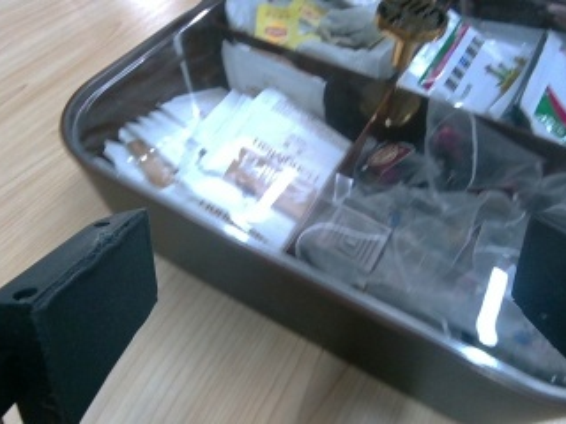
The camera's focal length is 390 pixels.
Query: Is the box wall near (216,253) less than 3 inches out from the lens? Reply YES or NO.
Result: NO.
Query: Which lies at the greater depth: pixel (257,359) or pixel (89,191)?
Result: Pixel (89,191).
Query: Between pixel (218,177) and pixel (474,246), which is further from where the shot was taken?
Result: Pixel (218,177).
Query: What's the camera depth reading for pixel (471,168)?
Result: Approx. 7.0 inches.
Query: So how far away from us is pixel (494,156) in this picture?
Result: Approx. 7.0 inches.
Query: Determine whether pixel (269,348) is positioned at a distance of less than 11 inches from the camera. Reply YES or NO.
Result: YES.
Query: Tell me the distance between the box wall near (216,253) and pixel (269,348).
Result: Approx. 2.2 inches.
